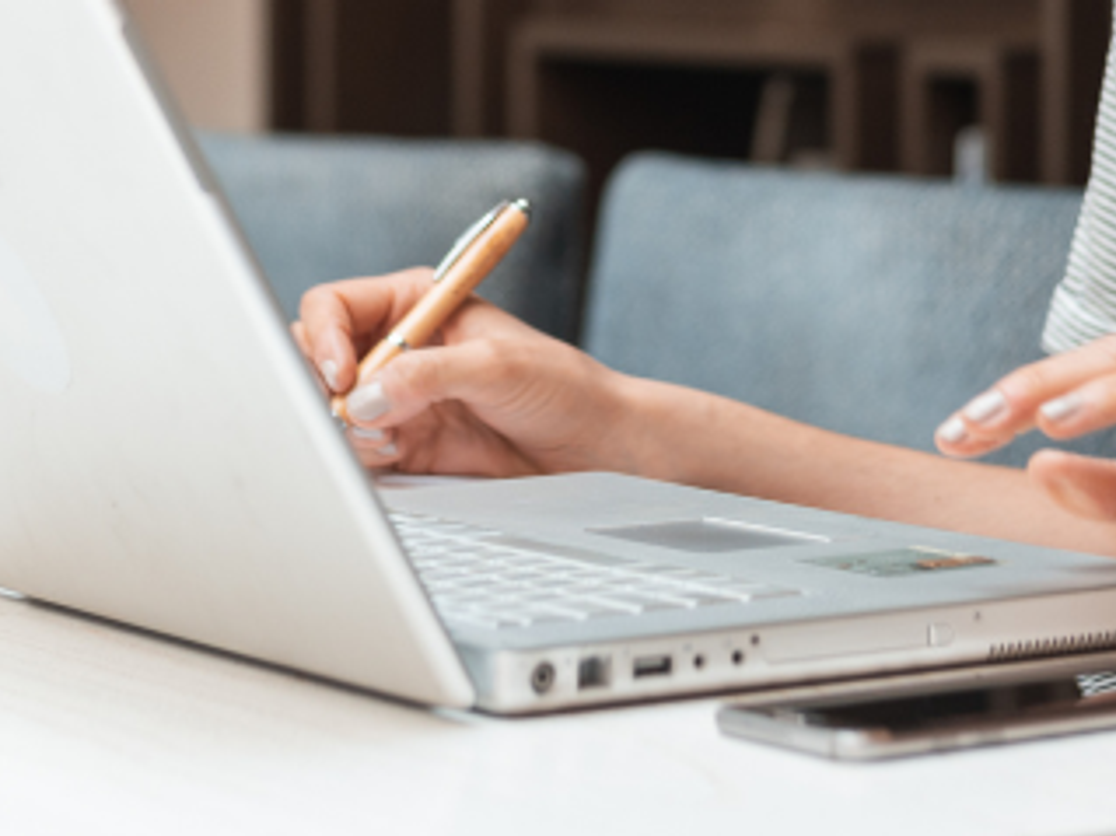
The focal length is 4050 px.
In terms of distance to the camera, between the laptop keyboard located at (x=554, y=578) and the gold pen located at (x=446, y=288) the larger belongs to the gold pen.
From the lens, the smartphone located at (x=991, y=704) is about 0.984 meters away.
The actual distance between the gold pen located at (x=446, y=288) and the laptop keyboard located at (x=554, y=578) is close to 0.319 meters.
